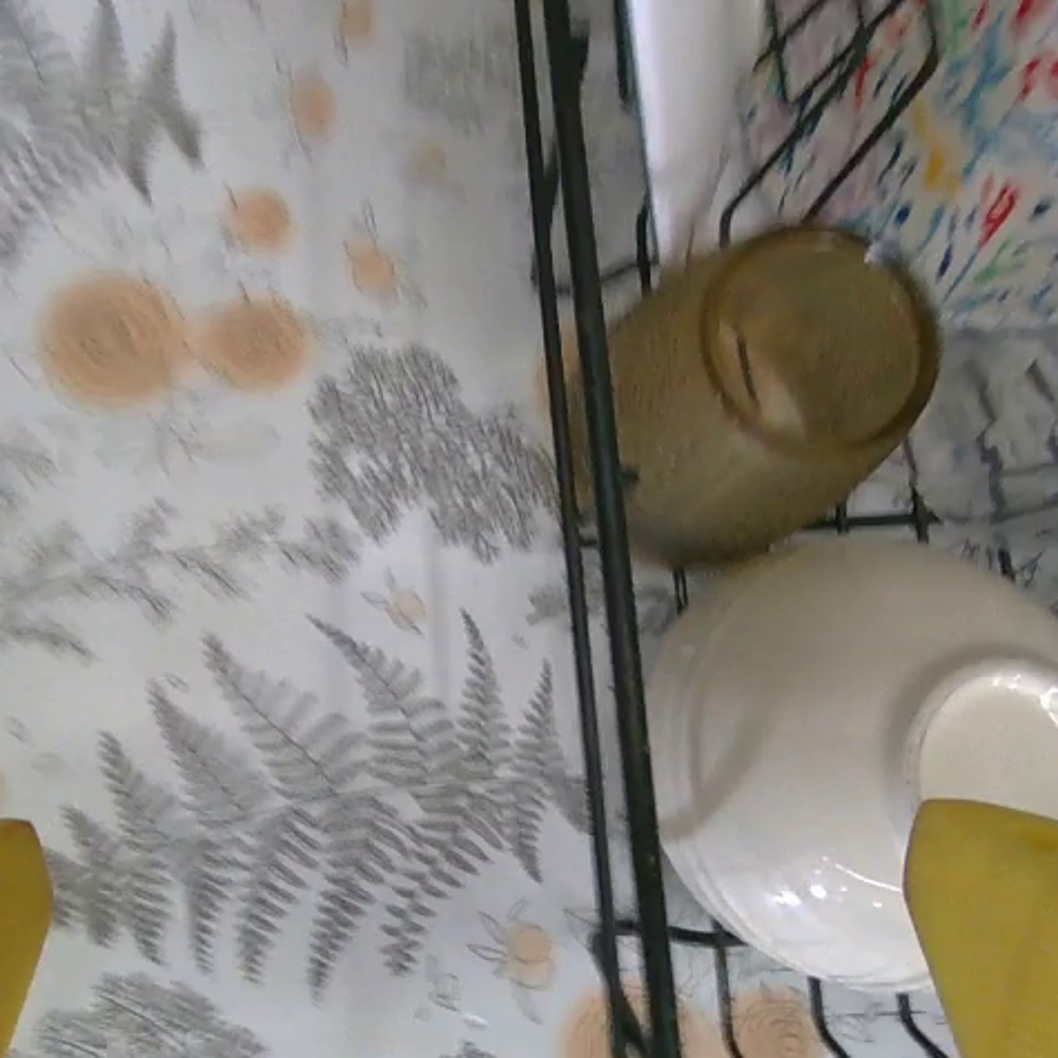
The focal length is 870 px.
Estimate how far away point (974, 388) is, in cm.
23.4
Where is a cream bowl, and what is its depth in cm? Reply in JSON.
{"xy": [849, 680], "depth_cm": 18.3}
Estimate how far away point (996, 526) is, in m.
0.24
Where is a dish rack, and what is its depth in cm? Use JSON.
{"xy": [562, 161], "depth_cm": 15.5}
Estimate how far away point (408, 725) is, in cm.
24.6
